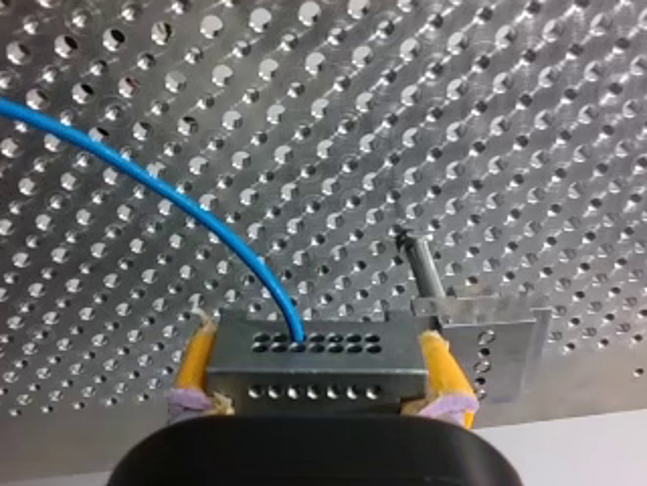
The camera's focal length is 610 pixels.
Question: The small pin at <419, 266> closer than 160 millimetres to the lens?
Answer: no

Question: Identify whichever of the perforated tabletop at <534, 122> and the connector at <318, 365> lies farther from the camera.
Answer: the perforated tabletop

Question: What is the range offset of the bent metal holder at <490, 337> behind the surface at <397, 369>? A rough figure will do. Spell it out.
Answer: eighty-three millimetres

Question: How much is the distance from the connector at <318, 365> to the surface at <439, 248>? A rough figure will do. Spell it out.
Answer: two hundred eleven millimetres

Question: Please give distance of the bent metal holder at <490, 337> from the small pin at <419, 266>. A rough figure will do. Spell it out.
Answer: one hundred one millimetres

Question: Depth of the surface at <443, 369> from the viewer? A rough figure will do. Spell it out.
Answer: one hundred seventeen millimetres

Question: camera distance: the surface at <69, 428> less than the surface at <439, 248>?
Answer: no

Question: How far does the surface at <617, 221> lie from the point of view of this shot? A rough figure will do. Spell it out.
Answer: three hundred eleven millimetres

